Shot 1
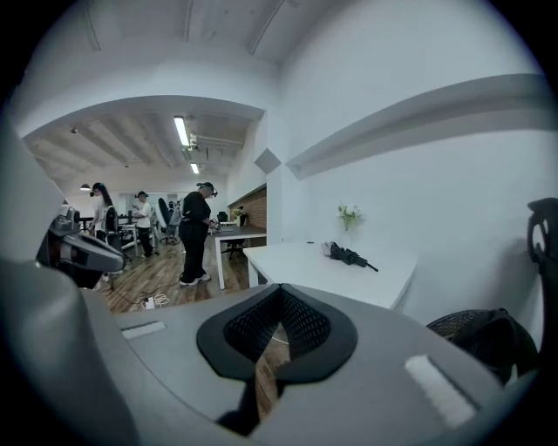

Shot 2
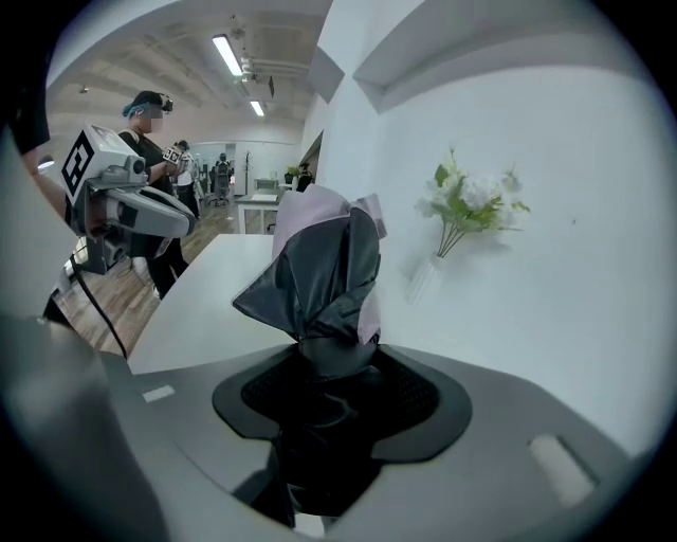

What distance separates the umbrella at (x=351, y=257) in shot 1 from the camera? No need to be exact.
0.5 meters
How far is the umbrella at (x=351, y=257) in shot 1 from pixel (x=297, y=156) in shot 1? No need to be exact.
0.9 meters
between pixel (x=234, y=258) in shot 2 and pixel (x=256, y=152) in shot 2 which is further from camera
pixel (x=256, y=152) in shot 2
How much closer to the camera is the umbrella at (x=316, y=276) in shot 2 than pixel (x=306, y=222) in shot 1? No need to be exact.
1.1 meters
